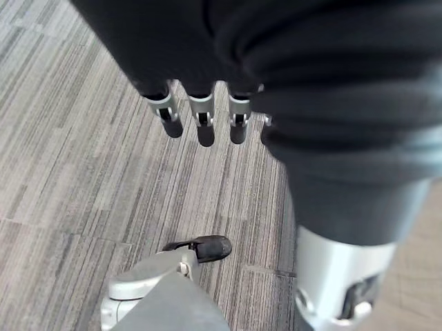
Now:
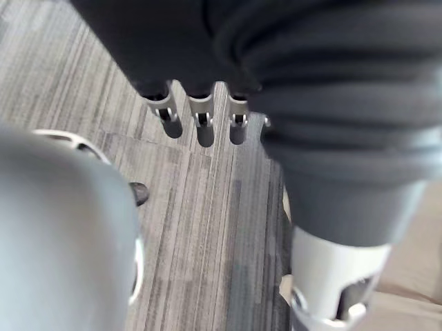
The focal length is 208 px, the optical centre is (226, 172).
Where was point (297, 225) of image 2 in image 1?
on the gripper
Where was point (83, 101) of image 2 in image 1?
hidden
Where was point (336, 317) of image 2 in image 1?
on the gripper
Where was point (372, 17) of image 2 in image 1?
on the gripper
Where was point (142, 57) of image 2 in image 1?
on the gripper
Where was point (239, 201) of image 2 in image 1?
hidden
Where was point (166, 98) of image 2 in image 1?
on the gripper
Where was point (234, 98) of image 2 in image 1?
on the gripper
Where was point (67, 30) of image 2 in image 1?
hidden
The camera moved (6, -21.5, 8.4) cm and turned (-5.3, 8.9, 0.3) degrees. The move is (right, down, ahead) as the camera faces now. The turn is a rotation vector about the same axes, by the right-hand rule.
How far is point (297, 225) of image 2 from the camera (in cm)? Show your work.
Match in image 1: it moves with the camera, so can't triangulate
Depth ≈ 6.9 cm
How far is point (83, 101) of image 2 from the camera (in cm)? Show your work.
Match in image 1: hidden, so can't triangulate
Depth ≈ 49.5 cm
